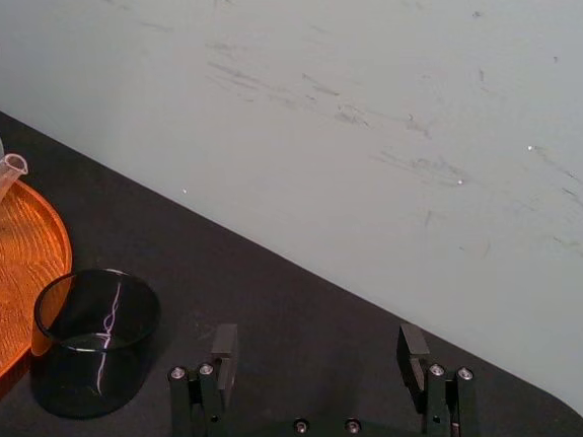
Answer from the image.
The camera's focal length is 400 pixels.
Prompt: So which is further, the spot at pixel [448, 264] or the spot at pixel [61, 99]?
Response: The spot at pixel [61, 99].

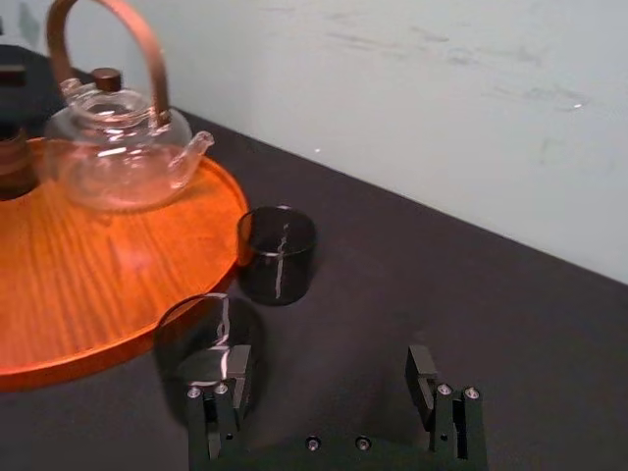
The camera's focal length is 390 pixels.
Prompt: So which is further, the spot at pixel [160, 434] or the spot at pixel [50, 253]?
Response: The spot at pixel [50, 253].

